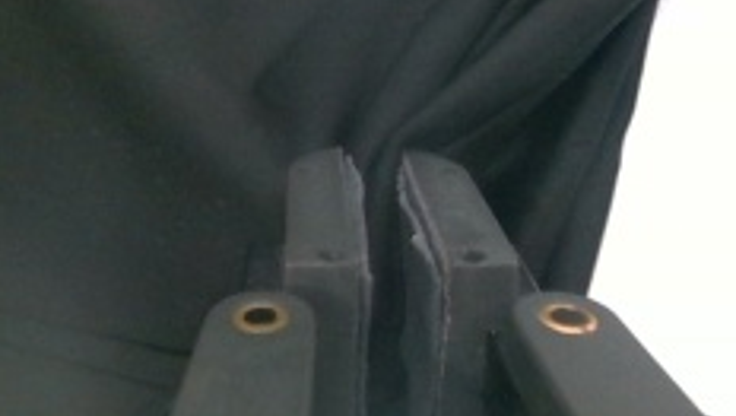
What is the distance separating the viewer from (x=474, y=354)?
7.7 centimetres

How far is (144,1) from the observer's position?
15.9 cm

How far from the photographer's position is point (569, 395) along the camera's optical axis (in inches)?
2.48

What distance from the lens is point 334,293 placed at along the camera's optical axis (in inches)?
3.03

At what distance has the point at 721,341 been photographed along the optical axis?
0.131 metres

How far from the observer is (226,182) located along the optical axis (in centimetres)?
12.8

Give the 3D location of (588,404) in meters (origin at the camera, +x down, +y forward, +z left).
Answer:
(0.017, 0.062, -0.019)

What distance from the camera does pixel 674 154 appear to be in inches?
5.70

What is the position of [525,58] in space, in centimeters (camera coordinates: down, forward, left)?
(-2.6, 12.1, -2.7)

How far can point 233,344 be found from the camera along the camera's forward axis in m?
0.067

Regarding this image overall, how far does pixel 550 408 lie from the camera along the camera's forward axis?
64mm
